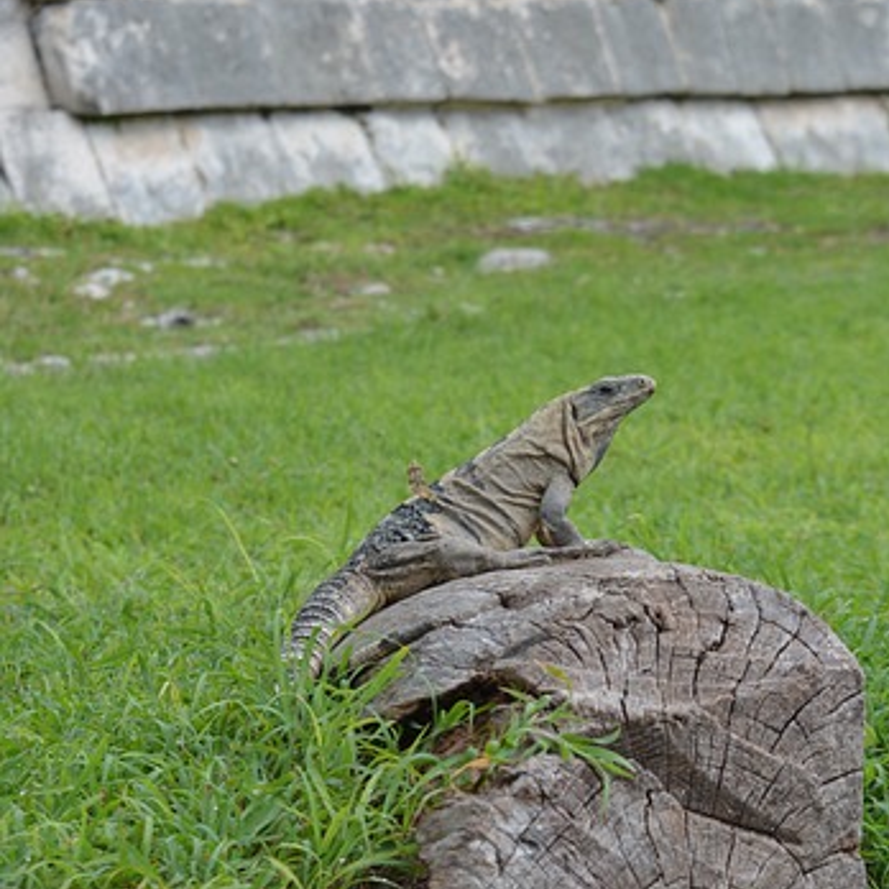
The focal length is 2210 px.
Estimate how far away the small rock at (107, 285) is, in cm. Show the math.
Endpoints: (80, 297), (123, 269)
Real size ≈ 24.7 cm
Apparent size = √((123 - 80)² + (297 - 269)²) = 51 px
Distance from the camera = focal length · real size / apparent size = 2210 · 24.7 / 51 = 1070.3 cm
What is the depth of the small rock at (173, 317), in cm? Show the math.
Endpoints: (142, 321), (197, 318)
Real size ≈ 25.5 cm
Apparent size = √((197 - 142)² + (321 - 318)²) = 55 px
Distance from the camera = focal length · real size / apparent size = 2210 · 25.5 / 55 = 1024.6 cm
